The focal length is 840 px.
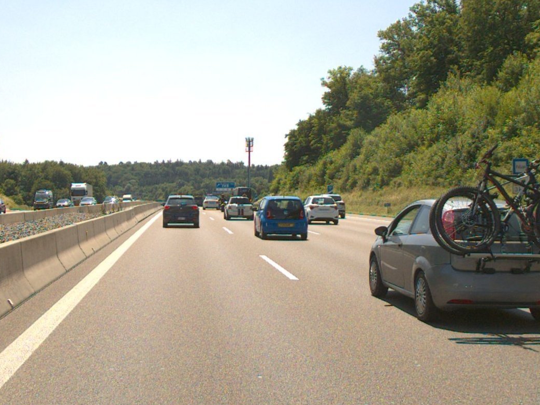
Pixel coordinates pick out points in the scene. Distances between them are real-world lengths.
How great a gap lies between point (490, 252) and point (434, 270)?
1.90 m

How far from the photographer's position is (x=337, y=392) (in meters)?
6.49

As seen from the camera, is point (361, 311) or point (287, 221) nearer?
point (361, 311)

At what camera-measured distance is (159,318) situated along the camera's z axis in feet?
33.4

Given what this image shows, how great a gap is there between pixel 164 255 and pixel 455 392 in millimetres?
14205

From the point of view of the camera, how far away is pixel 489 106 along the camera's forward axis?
68791mm

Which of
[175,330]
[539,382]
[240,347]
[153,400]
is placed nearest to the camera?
[153,400]

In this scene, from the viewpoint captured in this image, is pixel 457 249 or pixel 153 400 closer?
pixel 153 400

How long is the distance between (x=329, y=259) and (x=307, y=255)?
3.63ft

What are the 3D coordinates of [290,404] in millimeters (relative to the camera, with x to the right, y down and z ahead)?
(144, 1420, 6221)

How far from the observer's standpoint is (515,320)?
896cm

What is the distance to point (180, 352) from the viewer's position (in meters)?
8.06

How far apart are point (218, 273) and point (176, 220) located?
69.0 ft

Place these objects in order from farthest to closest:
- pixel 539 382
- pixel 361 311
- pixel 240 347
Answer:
pixel 361 311
pixel 240 347
pixel 539 382

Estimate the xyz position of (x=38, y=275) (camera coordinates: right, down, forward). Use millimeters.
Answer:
(-3675, 1104, 13036)

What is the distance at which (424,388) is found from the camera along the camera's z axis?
6744 mm

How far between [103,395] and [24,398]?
596mm

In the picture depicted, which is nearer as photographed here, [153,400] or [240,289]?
[153,400]

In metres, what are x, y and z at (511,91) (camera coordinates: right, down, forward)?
(20.78, -9.10, 74.01)

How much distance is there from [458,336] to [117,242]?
17522 millimetres

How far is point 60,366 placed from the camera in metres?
7.29

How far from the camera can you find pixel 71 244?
17.9 metres

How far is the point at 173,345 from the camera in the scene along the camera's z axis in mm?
8411
